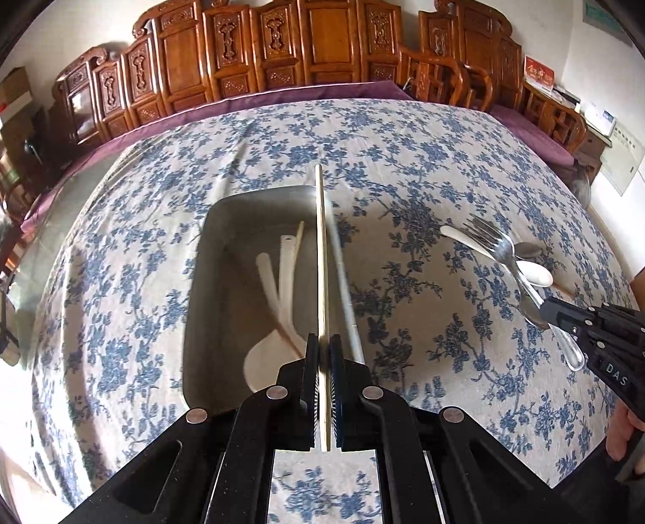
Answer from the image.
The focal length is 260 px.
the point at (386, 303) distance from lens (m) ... 0.23
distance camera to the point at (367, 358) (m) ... 0.20
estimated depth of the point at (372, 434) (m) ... 0.06
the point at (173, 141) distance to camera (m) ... 0.49
